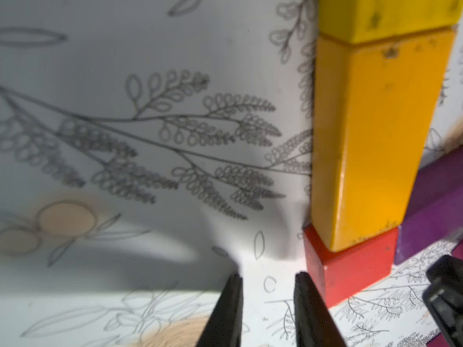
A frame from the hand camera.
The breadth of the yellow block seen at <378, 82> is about 1.2 inches.
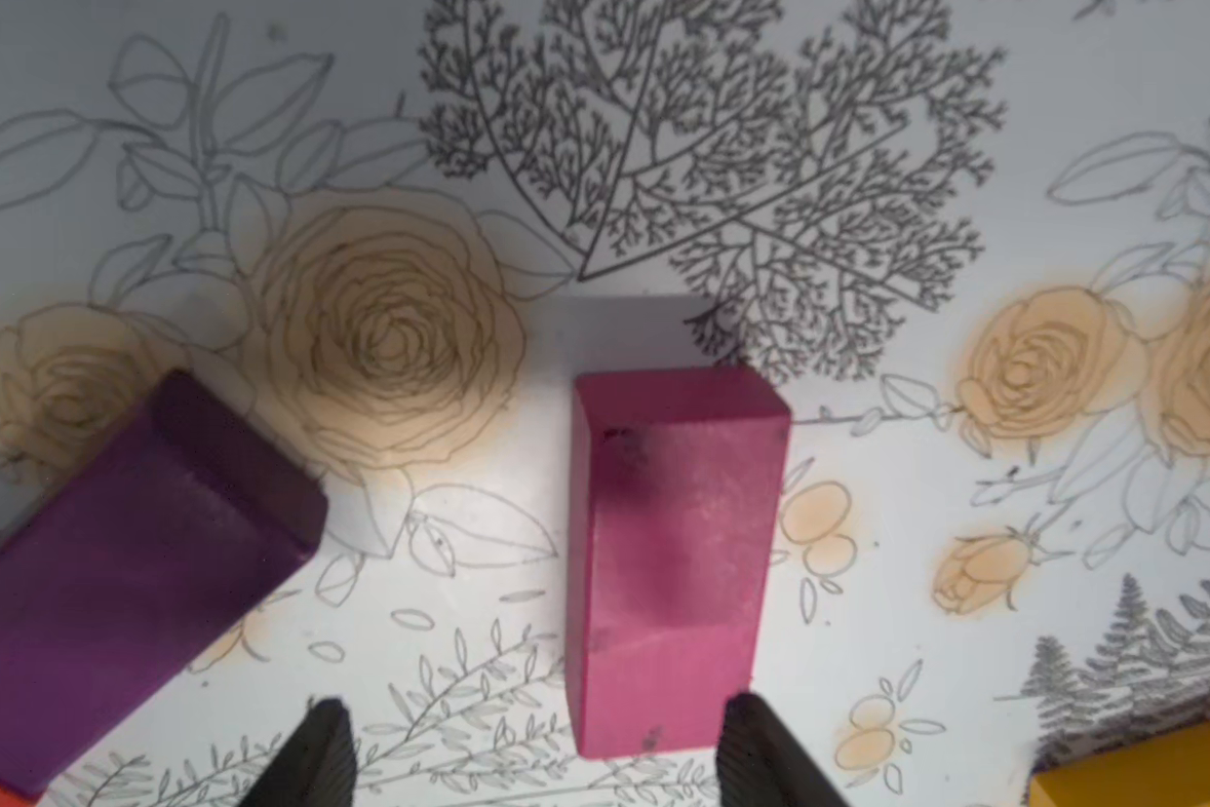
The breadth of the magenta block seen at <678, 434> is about 1.1 inches.
